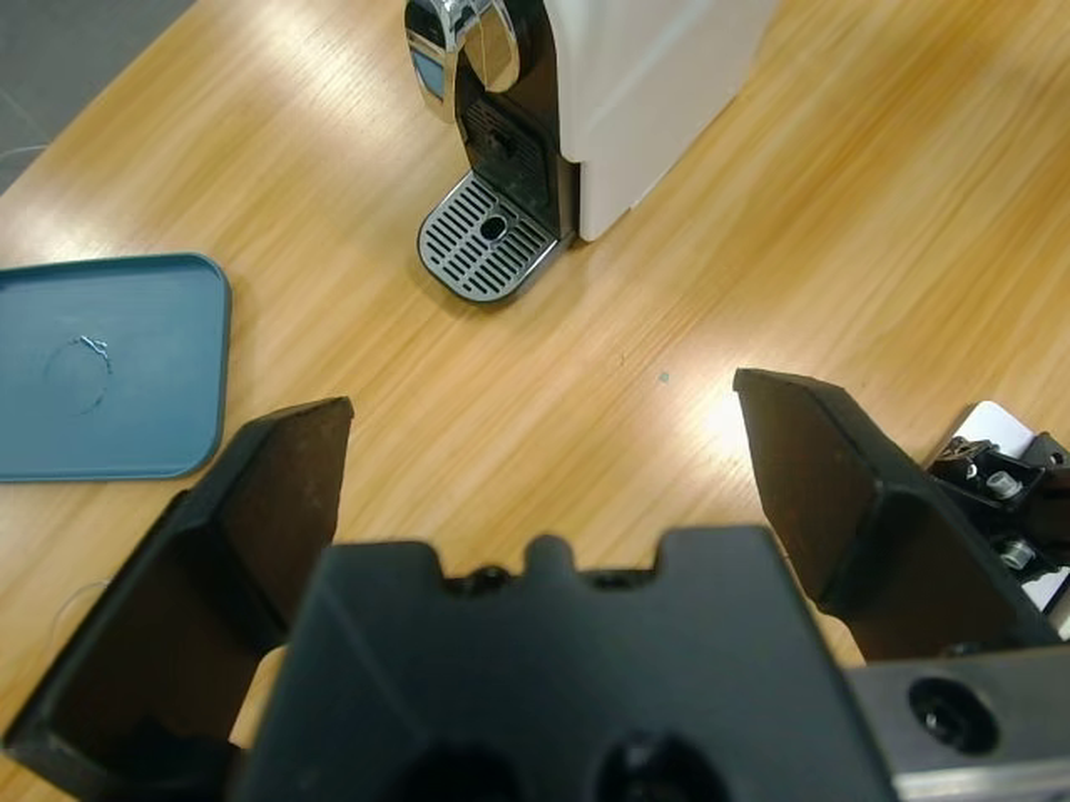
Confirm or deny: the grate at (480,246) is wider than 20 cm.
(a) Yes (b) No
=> (b) No
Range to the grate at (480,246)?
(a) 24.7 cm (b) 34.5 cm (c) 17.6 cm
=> (b) 34.5 cm
